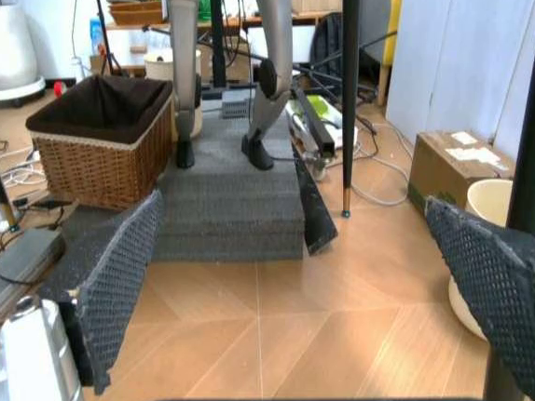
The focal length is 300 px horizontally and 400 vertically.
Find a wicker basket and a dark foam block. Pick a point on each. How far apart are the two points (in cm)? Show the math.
Wicker basket: pixel (102, 144), depth ≈ 93.2 cm
Dark foam block: pixel (230, 204), depth ≈ 106.3 cm
Difference in the image plane ≈ 40.9 cm
Depth difference = 106.3 - 93.2 = 13.1 cm
Distance = √(difference in the image plane² + depth difference²) = √(40.9² + 13.1²) = 42.9 cm
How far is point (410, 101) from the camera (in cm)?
167.1
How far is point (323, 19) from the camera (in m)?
2.294
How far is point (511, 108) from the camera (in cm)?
102.9
